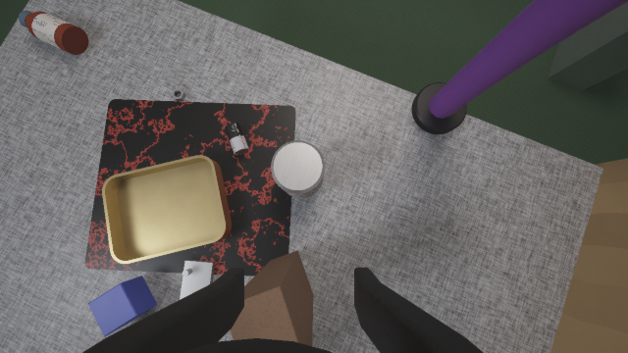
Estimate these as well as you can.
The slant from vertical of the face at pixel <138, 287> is 0°.
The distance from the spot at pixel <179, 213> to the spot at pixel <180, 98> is 20.2 centimetres.
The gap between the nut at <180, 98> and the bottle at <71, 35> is 19.3 centimetres.
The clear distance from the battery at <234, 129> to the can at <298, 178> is 6.5 centimetres.
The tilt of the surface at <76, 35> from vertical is 0°.
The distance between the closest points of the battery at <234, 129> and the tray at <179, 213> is 3.5 centimetres.
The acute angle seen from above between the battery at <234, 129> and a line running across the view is 68°.
